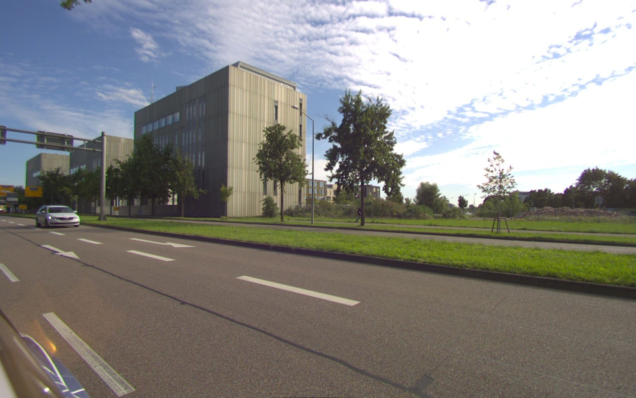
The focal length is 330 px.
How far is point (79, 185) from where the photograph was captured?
7406cm

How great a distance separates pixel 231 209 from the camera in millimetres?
51874

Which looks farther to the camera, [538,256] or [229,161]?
[229,161]

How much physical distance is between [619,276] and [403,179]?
21.1 meters

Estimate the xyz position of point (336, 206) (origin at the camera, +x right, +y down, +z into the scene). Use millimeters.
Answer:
(4962, 1769, 69200)

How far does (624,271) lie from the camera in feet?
19.0

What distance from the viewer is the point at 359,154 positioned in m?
23.7

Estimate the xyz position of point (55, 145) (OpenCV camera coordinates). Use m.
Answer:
(-19.23, -3.83, 24.65)

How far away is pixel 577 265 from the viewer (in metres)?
6.39

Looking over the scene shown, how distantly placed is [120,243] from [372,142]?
17.3m

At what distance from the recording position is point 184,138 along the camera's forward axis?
60.8 m

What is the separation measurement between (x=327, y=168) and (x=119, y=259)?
21.8 m

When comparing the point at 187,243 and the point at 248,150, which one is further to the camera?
the point at 248,150

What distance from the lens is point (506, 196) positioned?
2013 cm

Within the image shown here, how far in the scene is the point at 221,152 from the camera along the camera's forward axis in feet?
173

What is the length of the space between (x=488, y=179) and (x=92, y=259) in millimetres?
20856

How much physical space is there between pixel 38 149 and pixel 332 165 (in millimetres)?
22239

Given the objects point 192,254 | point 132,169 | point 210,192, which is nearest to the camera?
point 192,254

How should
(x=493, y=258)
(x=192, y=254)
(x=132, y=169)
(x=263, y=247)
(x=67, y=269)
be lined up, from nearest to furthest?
(x=493, y=258) < (x=67, y=269) < (x=192, y=254) < (x=263, y=247) < (x=132, y=169)

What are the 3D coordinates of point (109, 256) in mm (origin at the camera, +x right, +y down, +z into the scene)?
(-6080, 1696, 9868)

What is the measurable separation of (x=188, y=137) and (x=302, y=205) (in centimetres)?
2423

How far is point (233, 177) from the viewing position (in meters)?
52.3
